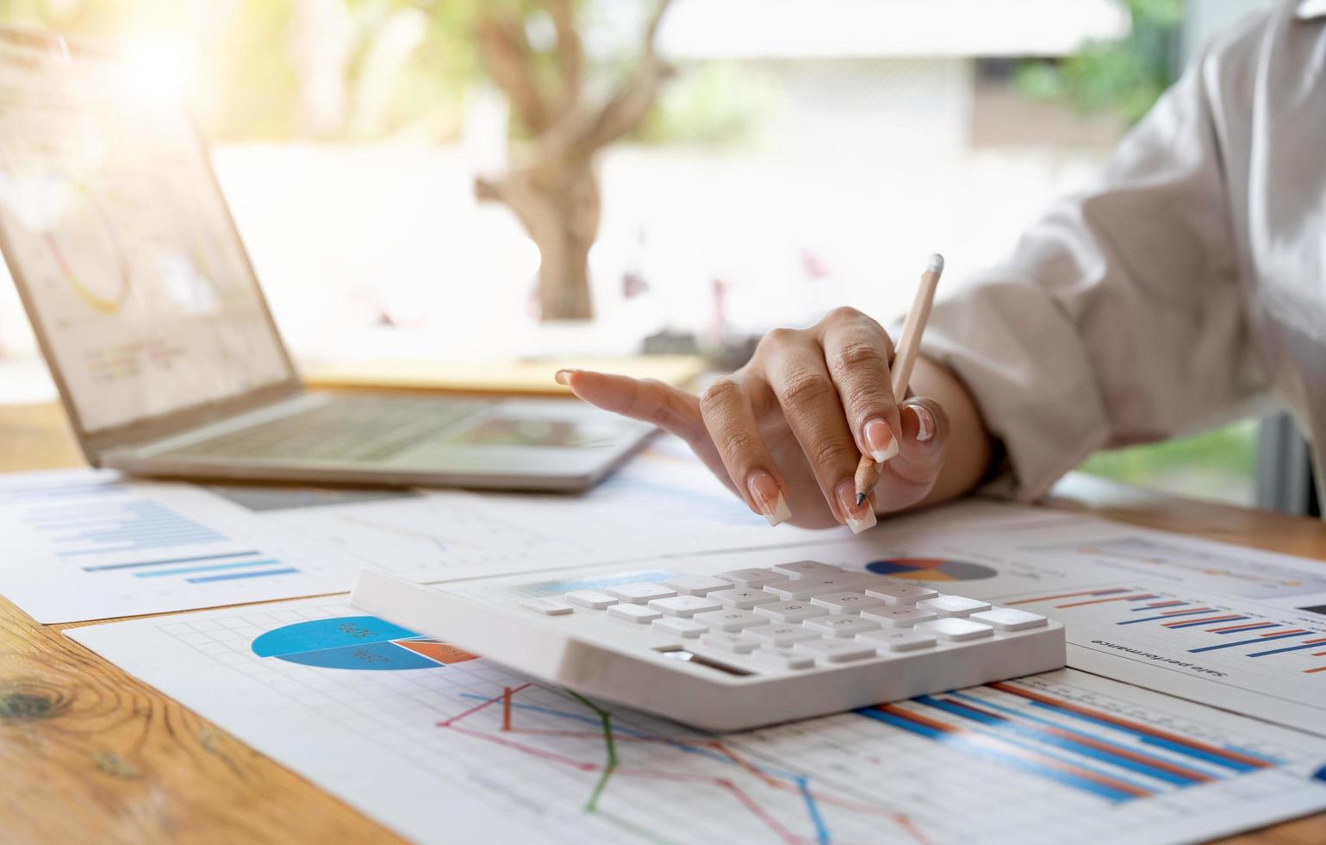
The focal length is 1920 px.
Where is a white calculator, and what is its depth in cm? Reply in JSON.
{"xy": [728, 635], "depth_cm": 48.3}
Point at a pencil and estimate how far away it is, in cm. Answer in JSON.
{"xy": [902, 364], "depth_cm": 60.8}
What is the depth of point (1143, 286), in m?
0.789
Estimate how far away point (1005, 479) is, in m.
0.734
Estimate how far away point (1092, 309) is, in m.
0.772
